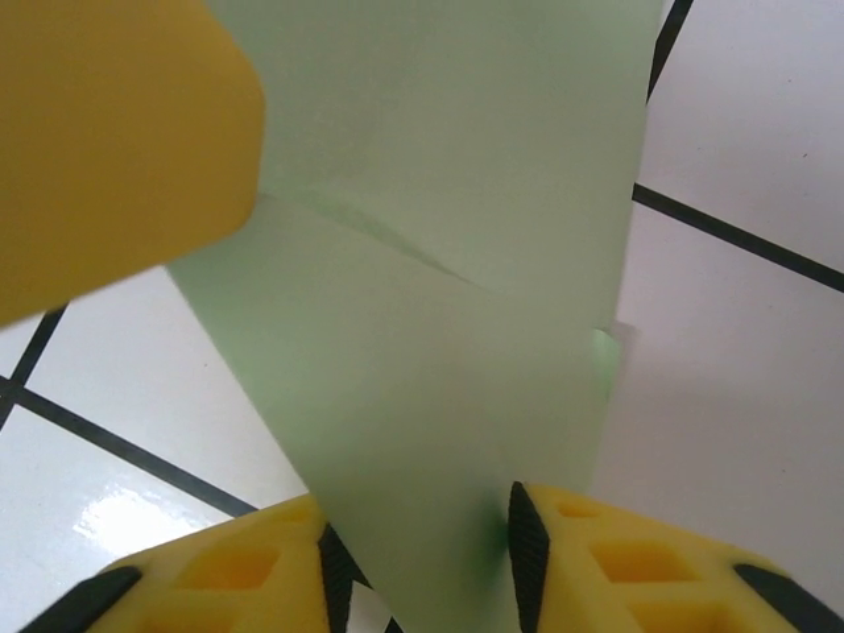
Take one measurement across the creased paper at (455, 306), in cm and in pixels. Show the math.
Actual size ≈ 9.8 cm
Opposite edges: (171, 274), (612, 325)
Size in the image = √((612 - 171)² + (325 - 274)²) = 444 px
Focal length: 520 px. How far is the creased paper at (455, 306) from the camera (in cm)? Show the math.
Depth = focal length · actual size / size in the image = 520 · 9.8 / 444 = 11.5 cm
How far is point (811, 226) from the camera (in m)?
0.113
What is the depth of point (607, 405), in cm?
11.1
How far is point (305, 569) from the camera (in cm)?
6.4
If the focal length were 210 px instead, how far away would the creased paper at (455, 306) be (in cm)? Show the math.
Depth = focal length · actual size / size in the image = 210 · 9.8 / 444 = 4.6 cm
